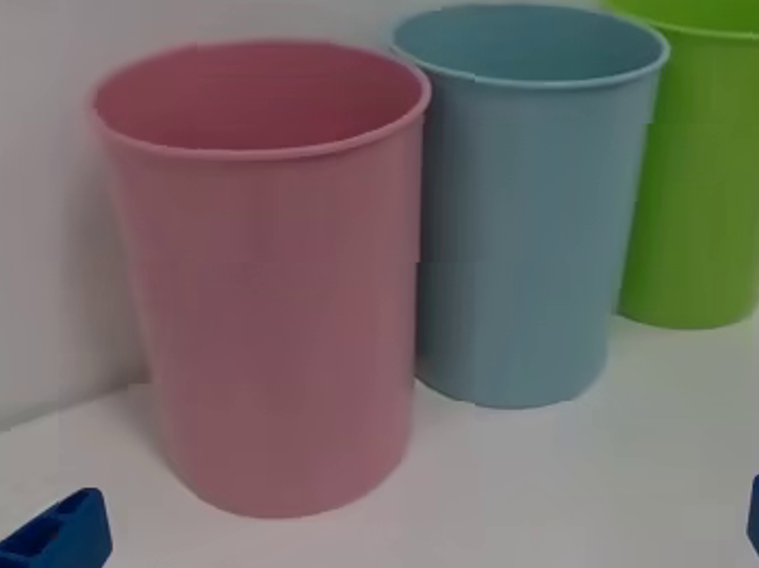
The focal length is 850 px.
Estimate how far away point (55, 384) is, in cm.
53.9
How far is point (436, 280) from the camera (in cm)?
52.2
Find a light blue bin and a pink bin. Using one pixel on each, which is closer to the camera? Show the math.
Light blue bin: at (532, 148), depth ≈ 45.7 cm
Pink bin: at (272, 235), depth ≈ 37.7 cm
Comparison: 37.7 < 45.7
Closer to the camera: pink bin
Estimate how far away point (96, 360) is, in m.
0.549
